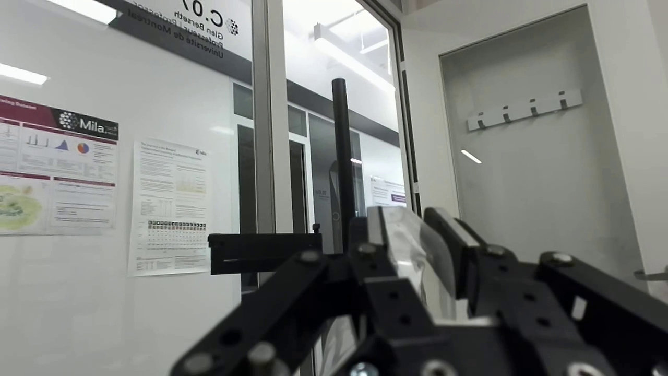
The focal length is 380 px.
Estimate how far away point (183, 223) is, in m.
2.53
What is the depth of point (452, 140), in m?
2.18
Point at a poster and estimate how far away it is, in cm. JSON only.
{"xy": [58, 169], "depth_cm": 198.4}
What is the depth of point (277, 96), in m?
1.73
